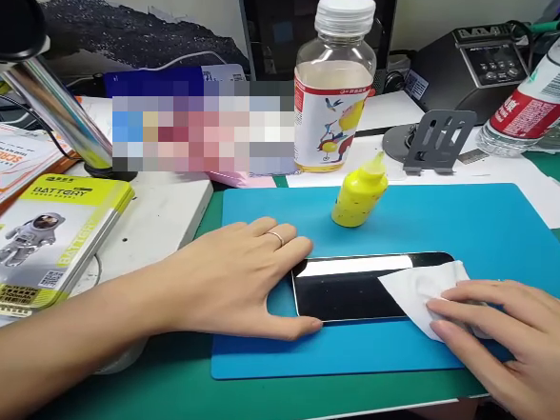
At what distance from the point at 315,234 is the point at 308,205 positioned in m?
0.045

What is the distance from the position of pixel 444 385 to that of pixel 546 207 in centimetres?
26.5

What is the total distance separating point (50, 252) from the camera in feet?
0.782

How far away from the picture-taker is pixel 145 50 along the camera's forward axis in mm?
441

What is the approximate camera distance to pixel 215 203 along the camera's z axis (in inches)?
12.65

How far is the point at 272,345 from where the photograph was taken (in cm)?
21.4

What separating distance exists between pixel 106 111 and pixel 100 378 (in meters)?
0.375

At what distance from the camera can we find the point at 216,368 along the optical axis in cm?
20.4

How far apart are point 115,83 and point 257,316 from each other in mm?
433

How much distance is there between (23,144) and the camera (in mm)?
321

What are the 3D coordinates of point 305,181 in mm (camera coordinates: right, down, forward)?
(30, -40, 348)

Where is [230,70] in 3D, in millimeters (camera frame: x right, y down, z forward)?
(-67, -250, 440)

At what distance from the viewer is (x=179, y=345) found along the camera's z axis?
216mm

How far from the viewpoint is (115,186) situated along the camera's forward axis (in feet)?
0.954

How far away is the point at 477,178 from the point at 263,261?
290mm

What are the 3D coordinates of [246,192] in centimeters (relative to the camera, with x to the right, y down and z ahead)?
(-3.5, -2.3, 32.7)

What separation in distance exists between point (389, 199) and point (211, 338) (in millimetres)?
253

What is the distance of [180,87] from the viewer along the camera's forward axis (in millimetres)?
430
